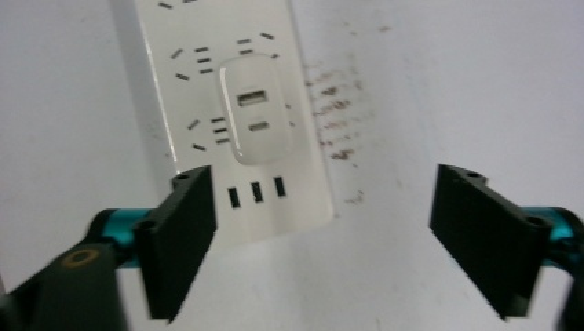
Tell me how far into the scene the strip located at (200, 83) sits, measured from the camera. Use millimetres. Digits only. 175
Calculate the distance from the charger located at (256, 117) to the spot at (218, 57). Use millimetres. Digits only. 42
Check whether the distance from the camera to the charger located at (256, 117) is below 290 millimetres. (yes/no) Yes
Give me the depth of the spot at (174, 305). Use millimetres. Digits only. 71
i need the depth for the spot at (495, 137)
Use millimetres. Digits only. 224
